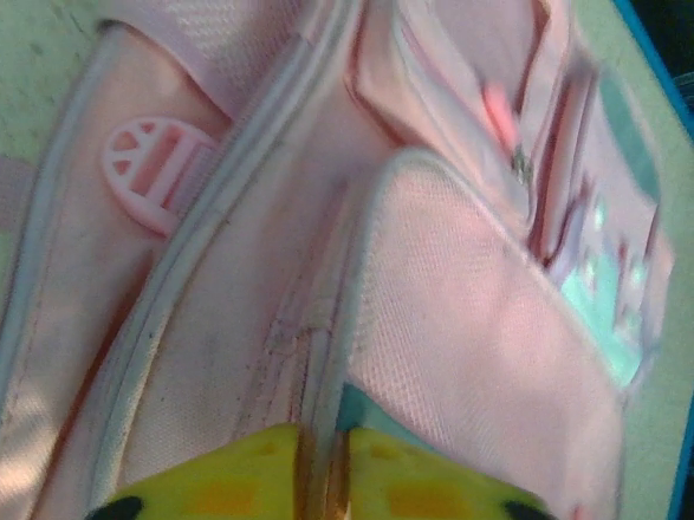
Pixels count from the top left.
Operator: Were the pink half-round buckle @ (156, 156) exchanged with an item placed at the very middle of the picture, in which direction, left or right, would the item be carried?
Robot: left
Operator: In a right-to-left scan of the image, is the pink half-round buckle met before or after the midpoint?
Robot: after
